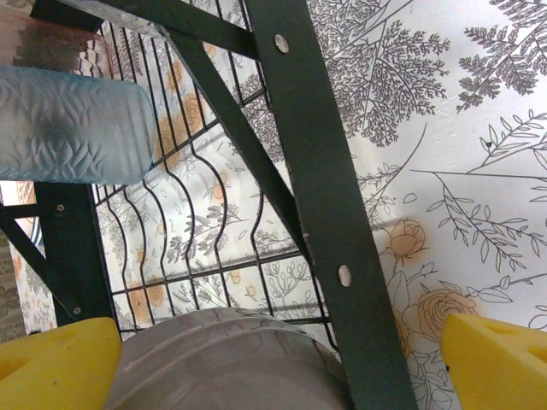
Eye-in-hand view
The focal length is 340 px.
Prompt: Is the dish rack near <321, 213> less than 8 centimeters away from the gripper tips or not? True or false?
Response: True.

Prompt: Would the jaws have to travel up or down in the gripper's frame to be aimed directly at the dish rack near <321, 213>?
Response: Up.

